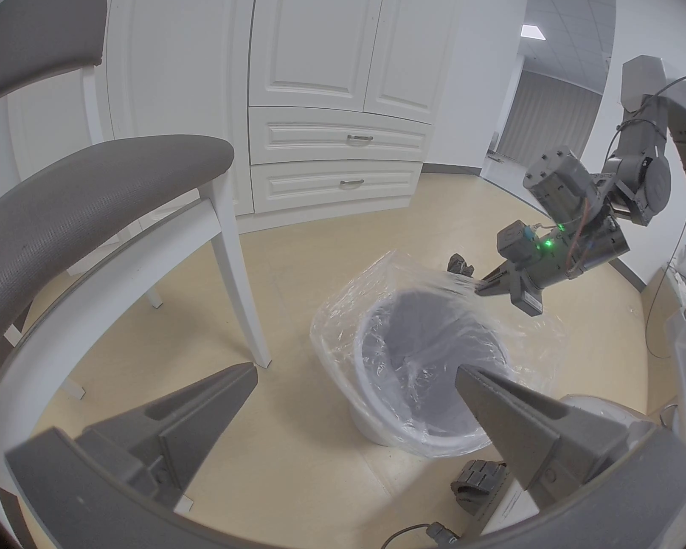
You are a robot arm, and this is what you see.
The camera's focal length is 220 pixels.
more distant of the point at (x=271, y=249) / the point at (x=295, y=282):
point at (x=271, y=249)
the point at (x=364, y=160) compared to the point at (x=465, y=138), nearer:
point at (x=364, y=160)
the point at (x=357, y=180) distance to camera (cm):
86.5
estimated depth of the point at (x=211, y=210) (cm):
19.9
